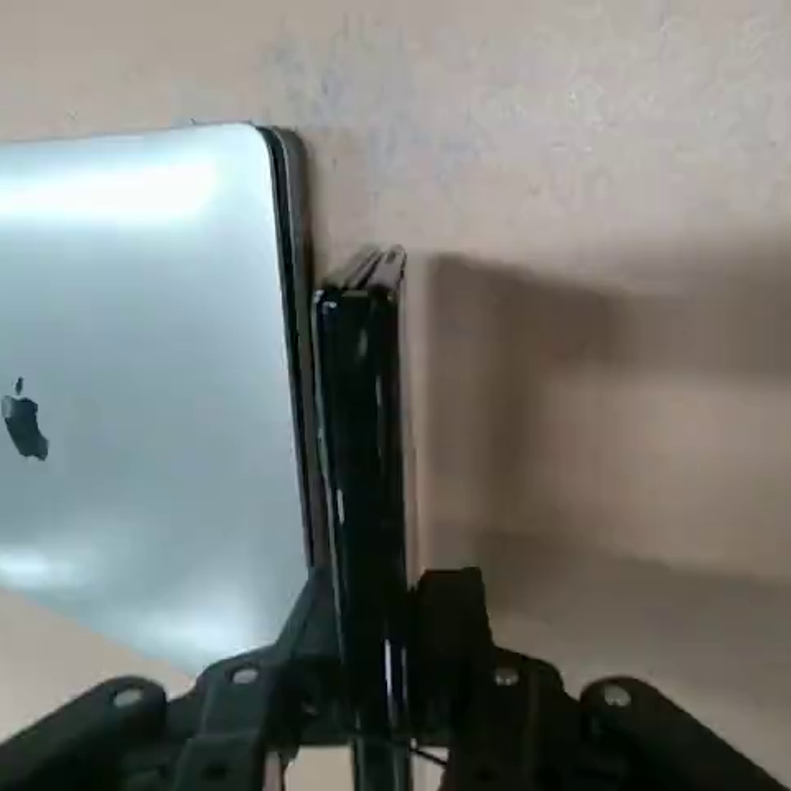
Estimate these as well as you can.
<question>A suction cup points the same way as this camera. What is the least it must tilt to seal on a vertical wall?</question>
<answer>approx. 55 deg</answer>
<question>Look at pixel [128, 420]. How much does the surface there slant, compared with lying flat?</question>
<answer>approx. 1 deg</answer>
